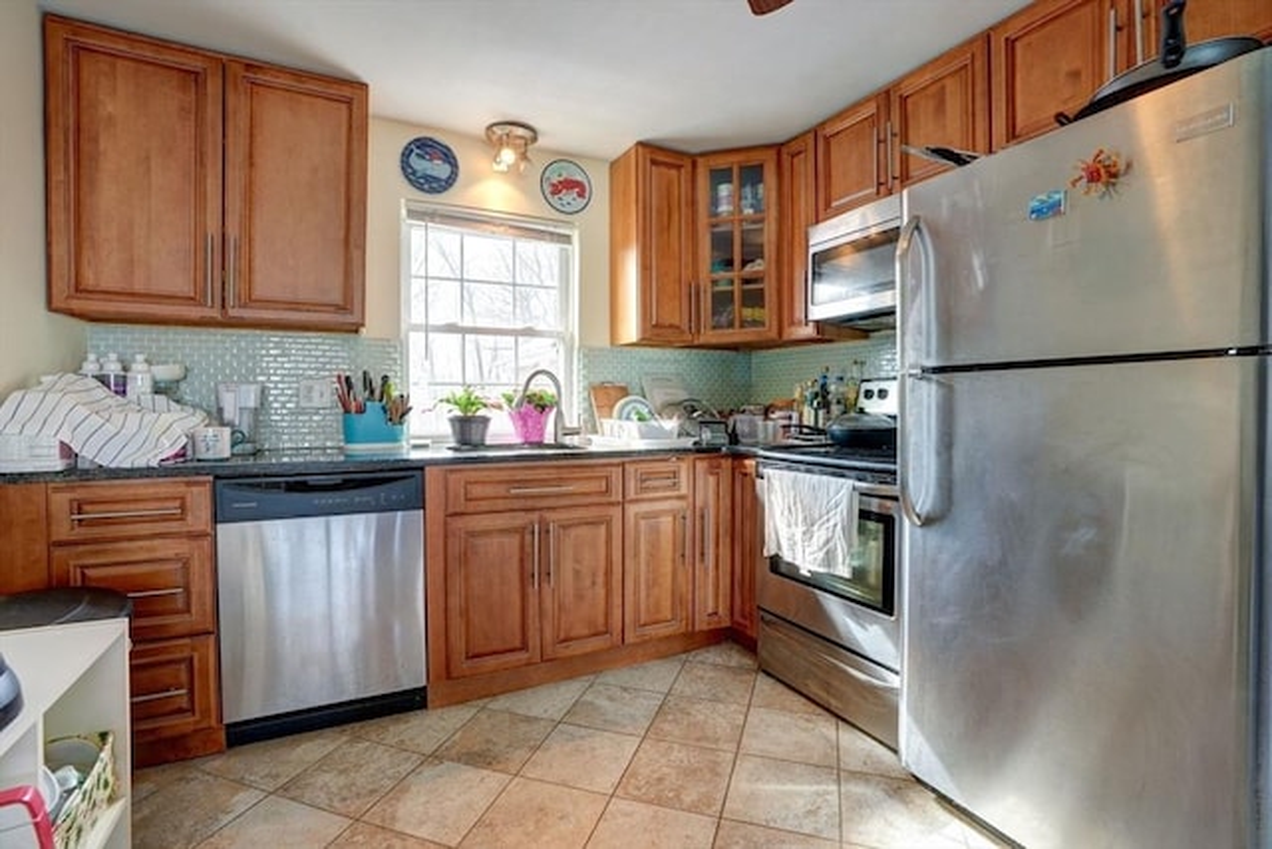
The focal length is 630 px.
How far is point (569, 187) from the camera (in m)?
3.102
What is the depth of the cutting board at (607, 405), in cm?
314.5
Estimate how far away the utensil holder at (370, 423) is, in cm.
249.8
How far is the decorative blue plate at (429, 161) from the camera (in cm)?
280.9
